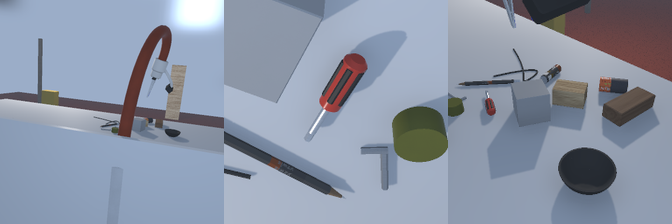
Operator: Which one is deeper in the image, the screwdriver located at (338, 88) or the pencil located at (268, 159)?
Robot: pencil
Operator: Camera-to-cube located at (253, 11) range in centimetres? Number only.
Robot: 20.1
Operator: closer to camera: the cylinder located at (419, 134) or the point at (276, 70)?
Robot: point at (276, 70)
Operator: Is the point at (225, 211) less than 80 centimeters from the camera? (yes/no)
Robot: yes
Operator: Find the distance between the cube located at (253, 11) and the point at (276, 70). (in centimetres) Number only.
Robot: 3.6
